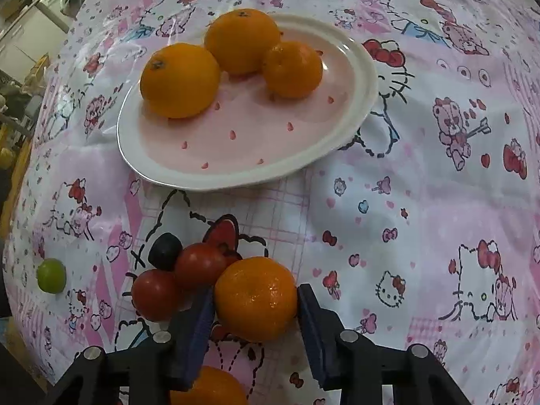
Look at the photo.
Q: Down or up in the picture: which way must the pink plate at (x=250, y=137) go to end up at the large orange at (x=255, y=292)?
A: down
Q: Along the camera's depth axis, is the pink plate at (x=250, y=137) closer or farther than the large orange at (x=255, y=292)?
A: farther
